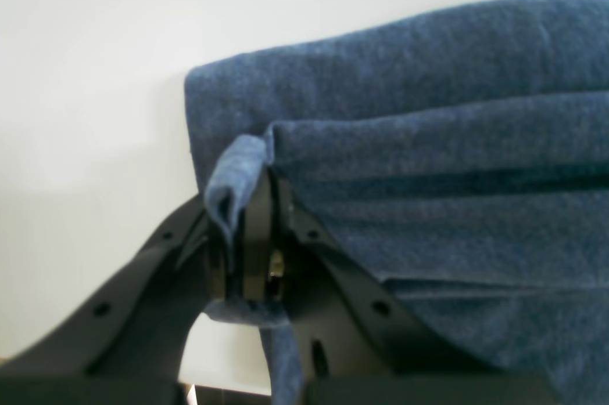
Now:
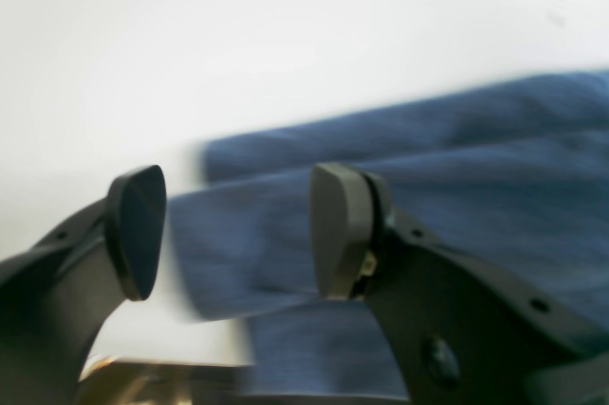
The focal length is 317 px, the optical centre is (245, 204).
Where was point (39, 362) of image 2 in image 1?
on the gripper
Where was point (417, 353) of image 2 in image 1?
on the gripper
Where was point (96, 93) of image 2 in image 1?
[87, 40]
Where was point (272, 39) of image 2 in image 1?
out of view
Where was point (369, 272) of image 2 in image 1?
on the gripper
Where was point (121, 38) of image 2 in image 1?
out of view
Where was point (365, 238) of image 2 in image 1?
on the gripper
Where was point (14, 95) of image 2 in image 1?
out of view
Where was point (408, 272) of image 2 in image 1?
on the gripper
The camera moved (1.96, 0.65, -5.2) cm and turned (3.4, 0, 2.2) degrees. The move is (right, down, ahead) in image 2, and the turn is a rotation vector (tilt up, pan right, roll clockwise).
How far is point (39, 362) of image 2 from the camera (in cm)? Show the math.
Match in image 1: it moves with the camera, so can't triangulate
Estimated depth ~ 6.3 cm
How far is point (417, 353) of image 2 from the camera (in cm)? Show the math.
Match in image 1: it moves with the camera, so can't triangulate
Estimated depth ~ 7.1 cm
